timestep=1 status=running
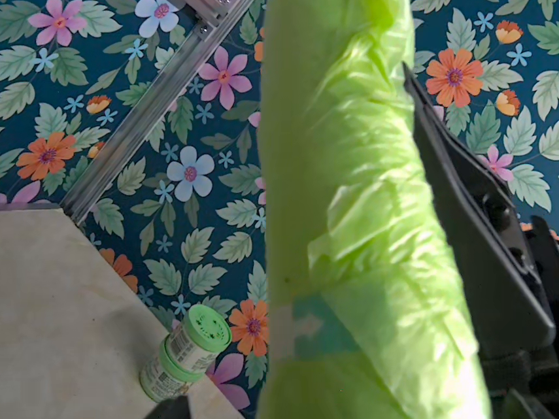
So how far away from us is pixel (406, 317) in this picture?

8.4 cm

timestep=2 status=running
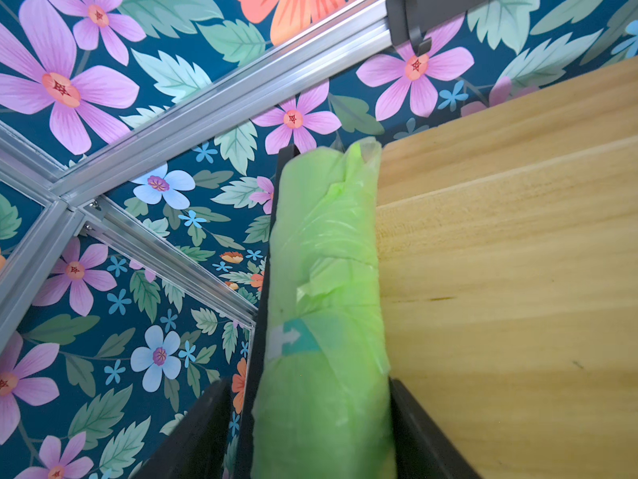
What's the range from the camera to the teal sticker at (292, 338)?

8.5 cm

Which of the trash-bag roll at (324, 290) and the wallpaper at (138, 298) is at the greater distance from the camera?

the wallpaper

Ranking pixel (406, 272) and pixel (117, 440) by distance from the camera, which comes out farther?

pixel (117, 440)

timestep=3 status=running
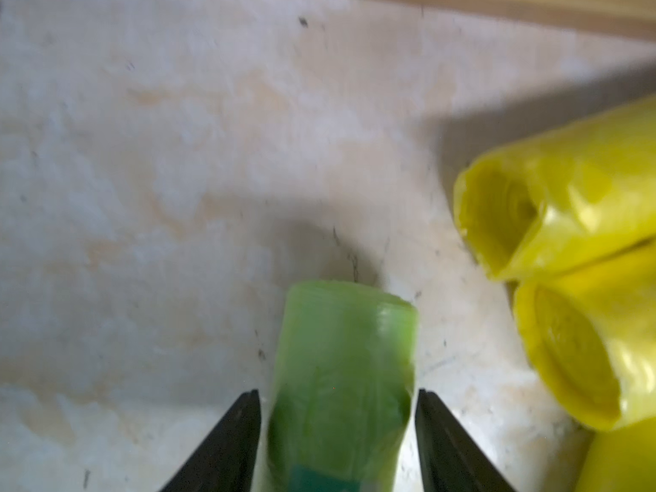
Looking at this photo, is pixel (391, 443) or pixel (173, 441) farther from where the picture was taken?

pixel (173, 441)

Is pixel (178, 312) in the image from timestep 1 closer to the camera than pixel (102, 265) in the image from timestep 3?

no

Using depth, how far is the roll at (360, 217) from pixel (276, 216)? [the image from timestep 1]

1.9 cm

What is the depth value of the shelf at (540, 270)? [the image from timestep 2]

11.4 cm

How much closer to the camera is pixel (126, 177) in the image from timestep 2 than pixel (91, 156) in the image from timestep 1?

51.1 cm

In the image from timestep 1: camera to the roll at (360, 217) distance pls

9.2 cm

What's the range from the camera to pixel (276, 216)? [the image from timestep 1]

10.0 cm

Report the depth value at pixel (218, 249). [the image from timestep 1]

79.2 cm

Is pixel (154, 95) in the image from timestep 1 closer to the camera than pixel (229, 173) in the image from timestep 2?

no

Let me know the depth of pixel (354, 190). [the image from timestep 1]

9.4 cm

